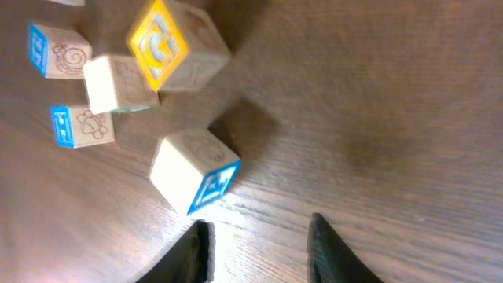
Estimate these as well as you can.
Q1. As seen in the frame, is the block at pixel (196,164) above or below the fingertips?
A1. above

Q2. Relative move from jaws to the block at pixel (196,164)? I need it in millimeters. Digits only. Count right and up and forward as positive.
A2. [-25, 10, 32]

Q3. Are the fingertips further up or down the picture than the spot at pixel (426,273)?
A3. up

